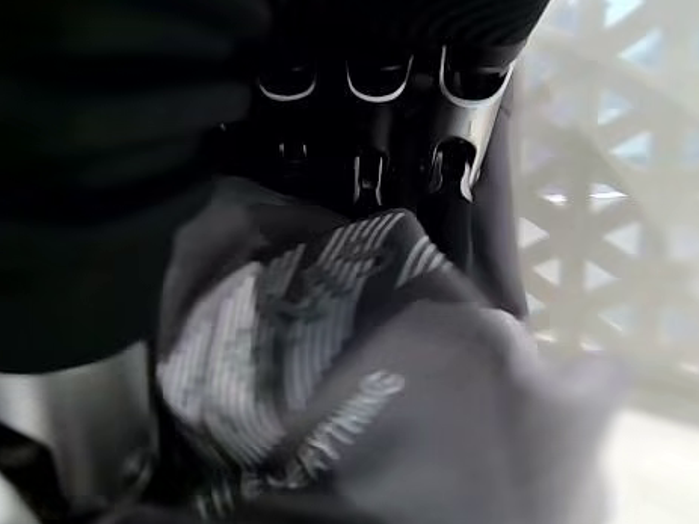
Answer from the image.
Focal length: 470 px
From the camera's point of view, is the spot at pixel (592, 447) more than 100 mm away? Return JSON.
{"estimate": false}
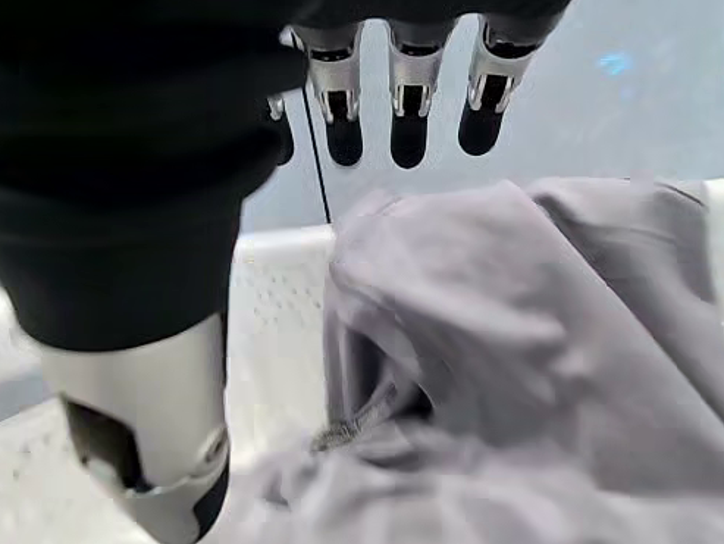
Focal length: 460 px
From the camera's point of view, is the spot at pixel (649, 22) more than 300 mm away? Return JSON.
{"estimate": true}
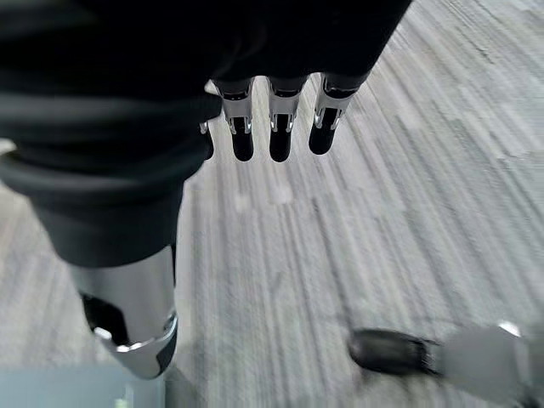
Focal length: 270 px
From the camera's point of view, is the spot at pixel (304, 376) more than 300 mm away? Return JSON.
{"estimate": true}
